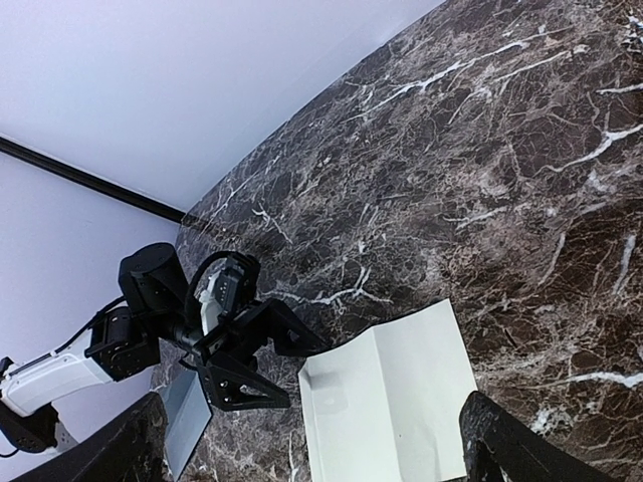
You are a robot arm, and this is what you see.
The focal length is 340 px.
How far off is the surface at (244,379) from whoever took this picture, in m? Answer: about 0.281 m
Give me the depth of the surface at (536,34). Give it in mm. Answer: about 256 mm
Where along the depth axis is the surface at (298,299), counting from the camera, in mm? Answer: about 418 mm
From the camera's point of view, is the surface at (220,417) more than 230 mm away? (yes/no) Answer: yes
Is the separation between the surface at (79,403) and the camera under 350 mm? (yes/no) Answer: no
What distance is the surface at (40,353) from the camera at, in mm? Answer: about 646 mm
